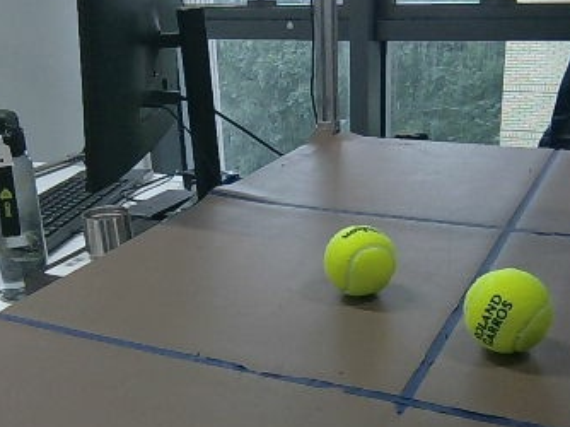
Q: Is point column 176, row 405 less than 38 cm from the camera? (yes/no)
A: No.
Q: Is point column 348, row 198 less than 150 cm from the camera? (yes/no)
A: Yes.
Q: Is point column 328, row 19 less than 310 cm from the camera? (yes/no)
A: Yes.
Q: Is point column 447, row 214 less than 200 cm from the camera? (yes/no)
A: Yes.
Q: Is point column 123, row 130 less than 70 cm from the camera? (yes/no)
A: No.
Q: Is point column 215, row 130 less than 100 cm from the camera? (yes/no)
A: No.
